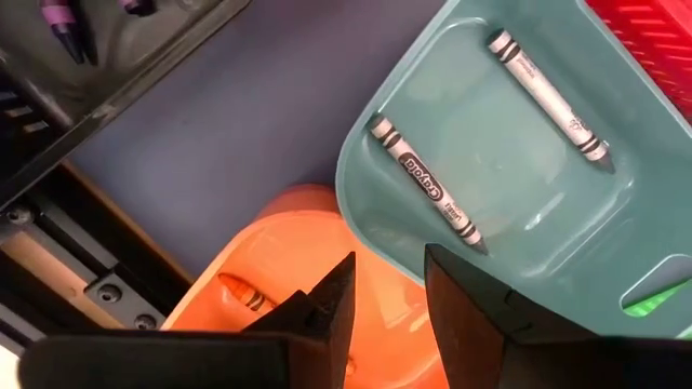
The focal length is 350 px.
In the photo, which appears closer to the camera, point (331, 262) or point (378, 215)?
point (378, 215)

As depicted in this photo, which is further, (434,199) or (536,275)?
(536,275)

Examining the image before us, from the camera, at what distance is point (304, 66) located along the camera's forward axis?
14.6 centimetres

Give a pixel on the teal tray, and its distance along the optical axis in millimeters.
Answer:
(562, 211), 177 millimeters

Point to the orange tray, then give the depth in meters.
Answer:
(270, 269), 0.177 meters

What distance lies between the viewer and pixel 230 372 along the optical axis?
3.6cm

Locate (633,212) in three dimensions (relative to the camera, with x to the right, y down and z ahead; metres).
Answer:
(0.140, 0.007, 0.171)

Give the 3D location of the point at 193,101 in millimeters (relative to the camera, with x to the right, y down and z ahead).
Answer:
(-66, -41, 147)

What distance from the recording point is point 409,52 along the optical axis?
93mm

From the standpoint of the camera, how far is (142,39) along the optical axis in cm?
13.5

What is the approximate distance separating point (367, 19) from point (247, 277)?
0.132m

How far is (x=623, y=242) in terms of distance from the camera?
0.556 ft

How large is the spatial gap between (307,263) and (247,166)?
0.057 m

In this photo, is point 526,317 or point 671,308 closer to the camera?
point 526,317

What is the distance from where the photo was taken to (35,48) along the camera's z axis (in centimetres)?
13.4

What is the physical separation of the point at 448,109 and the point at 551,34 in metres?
0.046

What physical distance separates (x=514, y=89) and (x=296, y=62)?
9.5 cm

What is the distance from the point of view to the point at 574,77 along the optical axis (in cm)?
14.4

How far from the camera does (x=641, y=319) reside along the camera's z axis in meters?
0.149
